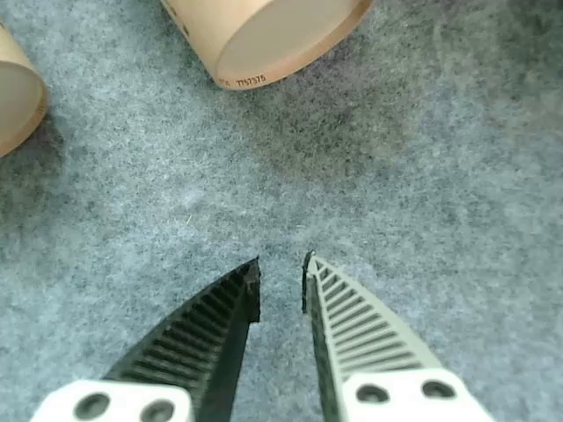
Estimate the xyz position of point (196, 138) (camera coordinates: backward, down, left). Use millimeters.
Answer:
(-136, -25, 29)

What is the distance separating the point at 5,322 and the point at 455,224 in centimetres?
15.7

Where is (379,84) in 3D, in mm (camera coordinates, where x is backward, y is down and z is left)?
(-129, -40, -32)

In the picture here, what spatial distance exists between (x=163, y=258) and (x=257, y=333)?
4.0 centimetres

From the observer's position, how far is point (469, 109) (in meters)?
0.124

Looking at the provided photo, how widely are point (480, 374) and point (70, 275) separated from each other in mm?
136

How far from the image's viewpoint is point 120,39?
14.3 cm

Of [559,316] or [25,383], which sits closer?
[559,316]

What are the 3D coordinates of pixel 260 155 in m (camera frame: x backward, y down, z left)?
(-0.133, -0.018, 0.007)

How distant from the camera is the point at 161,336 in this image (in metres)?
0.093

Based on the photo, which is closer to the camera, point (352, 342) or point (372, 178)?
point (352, 342)

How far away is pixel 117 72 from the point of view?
14.3cm

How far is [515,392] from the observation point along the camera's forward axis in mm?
117

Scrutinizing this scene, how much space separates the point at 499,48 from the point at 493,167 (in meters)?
0.037

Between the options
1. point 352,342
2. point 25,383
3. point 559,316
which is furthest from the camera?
point 25,383

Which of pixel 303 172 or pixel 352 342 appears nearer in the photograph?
pixel 352 342

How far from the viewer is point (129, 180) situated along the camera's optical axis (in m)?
0.139

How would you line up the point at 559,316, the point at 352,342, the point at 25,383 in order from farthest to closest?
1. the point at 25,383
2. the point at 559,316
3. the point at 352,342

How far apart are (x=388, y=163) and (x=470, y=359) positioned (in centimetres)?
6.4

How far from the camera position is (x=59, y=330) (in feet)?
0.452

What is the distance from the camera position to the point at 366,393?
0.074m

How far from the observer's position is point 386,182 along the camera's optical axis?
0.126 m

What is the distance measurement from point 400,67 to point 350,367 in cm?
9.3
